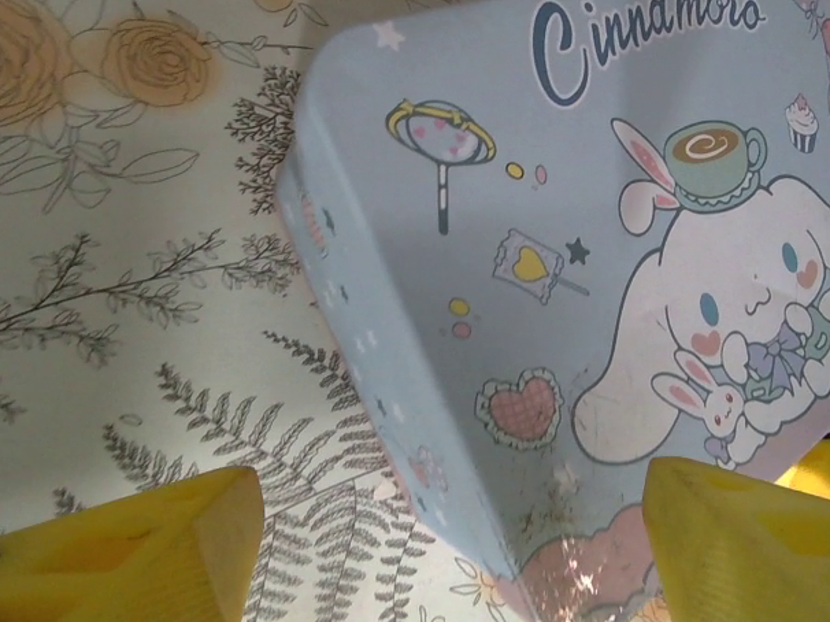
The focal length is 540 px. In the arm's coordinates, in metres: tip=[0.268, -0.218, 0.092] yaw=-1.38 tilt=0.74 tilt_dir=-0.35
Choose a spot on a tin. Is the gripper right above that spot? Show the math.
Tin: pixel (548, 239)
Where the gripper would land: (345, 444)
Gap right in the picture ≈ 0.022 m
Gap up in the picture ≈ 0.048 m
Picture right, in the arm's axes = (cos(yaw), sin(yaw)) = (cos(-1.38), sin(-1.38)) = (0.190, -0.982)
Picture up, in the arm's axes = (-sin(yaw), cos(yaw)) = (0.982, 0.190)
Move = gap right × picture right + gap up × picture up = 0.022 × (0.190, -0.982) + 0.048 × (0.982, 0.190) = (0.051, -0.012) m
Target = tip + move = (0.268, -0.218) + (0.051, -0.012) = (0.319, -0.230) m
Length of the move = √(0.051² + (-0.012)²) = 0.052 m
Lined up (within 0.02 m)? 0.052 ≥ 0.02, so no
